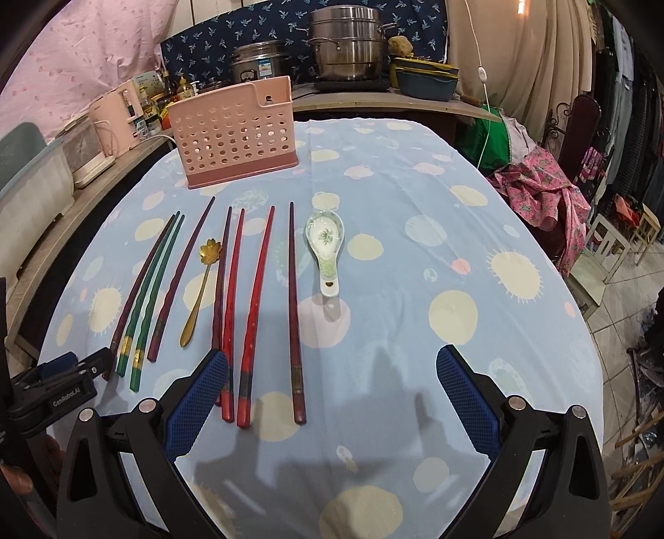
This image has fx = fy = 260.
Prompt: If you stretched a string from the spot at pixel (460, 383) straight to the spot at pixel (206, 436), how long would it be?
Response: About 6.3 inches

Prompt: Which sits closer to the camera, the spot at pixel (460, 383) or the spot at pixel (206, 436), in this frame?
Response: The spot at pixel (460, 383)

Prompt: If I'm looking through this camera, how far away is the spot at pixel (306, 164)?
Response: About 14.3 inches

Prompt: Estimate the distance from the camera to the spot at pixel (220, 229).
Response: About 10.8 inches

Prompt: How far is the spot at pixel (555, 270) from me, looking through this camera?
Response: About 8.4 inches

Prompt: Compute the depth of the spot at pixel (152, 257) in camera coordinates.
Response: About 10.0 inches

Prompt: Depth reading at the spot at pixel (535, 152)?
Response: About 27.6 inches

